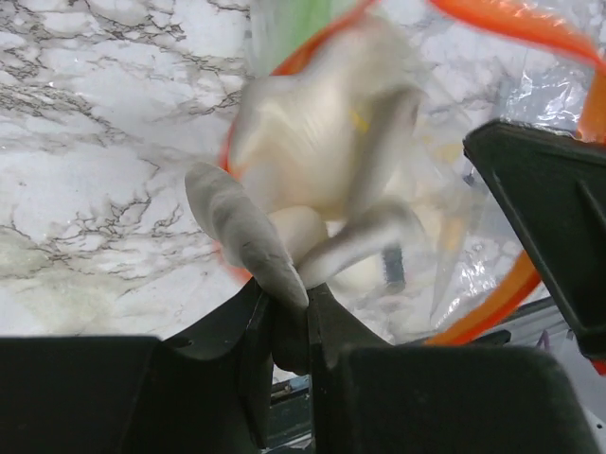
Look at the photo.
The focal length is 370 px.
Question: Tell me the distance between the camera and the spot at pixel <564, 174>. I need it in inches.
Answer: 4.7 inches

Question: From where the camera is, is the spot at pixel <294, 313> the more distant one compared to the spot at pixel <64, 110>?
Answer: no

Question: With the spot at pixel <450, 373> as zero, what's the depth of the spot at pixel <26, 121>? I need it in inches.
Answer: 8.8 inches

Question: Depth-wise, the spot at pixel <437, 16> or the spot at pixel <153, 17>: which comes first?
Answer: the spot at pixel <153, 17>

